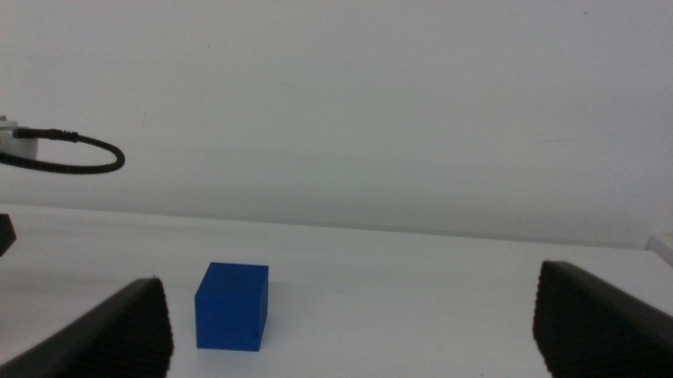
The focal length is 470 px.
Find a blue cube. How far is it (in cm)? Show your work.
Position in the image: (232, 293)
Opposite edges: (228, 348), (233, 263)
Apparent size = √((233 − 228)² + (348 − 263)²) = 85 px
Real size ≈ 7.0 cm
Depth = focal length × real size ÷ apparent size = 470 × 7.0 ÷ 85 = 38.7 cm
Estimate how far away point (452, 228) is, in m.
0.67
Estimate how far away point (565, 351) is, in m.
0.10
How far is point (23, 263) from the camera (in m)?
0.47
